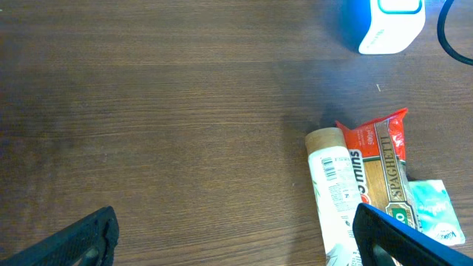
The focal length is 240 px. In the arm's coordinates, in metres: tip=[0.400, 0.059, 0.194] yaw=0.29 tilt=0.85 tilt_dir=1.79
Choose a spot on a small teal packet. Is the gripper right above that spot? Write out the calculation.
Small teal packet: at (437, 217)
Spot straight below the gripper: (221, 227)
Error right in the image ≈ 0.256 m
Error up in the image ≈ 0.013 m
Image right, in the arm's axes = (cos(yaw), sin(yaw)) = (cos(0.29), sin(0.29)) = (0.958, 0.286)
Image up, in the arm's axes = (-sin(yaw), cos(yaw)) = (-0.286, 0.958)
Move = error right × image right + error up × image up = 0.256 × (0.958, 0.286) + 0.013 × (-0.286, 0.958) = (0.242, 0.086) m
Goal = tip + move = (0.400, 0.059) + (0.242, 0.086) = (0.642, 0.145) m
Length of the move = √(0.242² + 0.086²) = 0.257 m
Lined up (within 0.02 m)? 0.257 ≥ 0.02, so no
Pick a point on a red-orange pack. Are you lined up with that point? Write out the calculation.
Red-orange pack: at (375, 140)
Spot straight below the gripper: (221, 227)
Error right in the image ≈ 0.184 m
Error up in the image ≈ 0.102 m
Image right, in the arm's axes = (cos(yaw), sin(yaw)) = (cos(0.29), sin(0.29)) = (0.958, 0.286)
Image up, in the arm's axes = (-sin(yaw), cos(yaw)) = (-0.286, 0.958)
Move = error right × image right + error up × image up = 0.184 × (0.958, 0.286) + 0.102 × (-0.286, 0.958) = (0.147, 0.150) m
Goal = tip + move = (0.400, 0.059) + (0.147, 0.150) = (0.547, 0.209) m
Length of the move = √(0.147² + 0.150²) = 0.210 m
Lined up (within 0.02 m)? 0.210 ≥ 0.02, so no
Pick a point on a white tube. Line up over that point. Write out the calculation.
White tube: at (334, 181)
Spot straight below the gripper: (221, 227)
Error right in the image ≈ 0.128 m
Error up in the image ≈ 0.051 m
Image right, in the arm's axes = (cos(yaw), sin(yaw)) = (cos(0.29), sin(0.29)) = (0.958, 0.286)
Image up, in the arm's axes = (-sin(yaw), cos(yaw)) = (-0.286, 0.958)
Move = error right × image right + error up × image up = 0.128 × (0.958, 0.286) + 0.051 × (-0.286, 0.958) = (0.108, 0.085) m
Goal = tip + move = (0.400, 0.059) + (0.108, 0.085) = (0.508, 0.144) m
Length of the move = √(0.108² + 0.085²) = 0.137 m
Already lined up (within 0.02 m)? 0.137 ≥ 0.02, so no
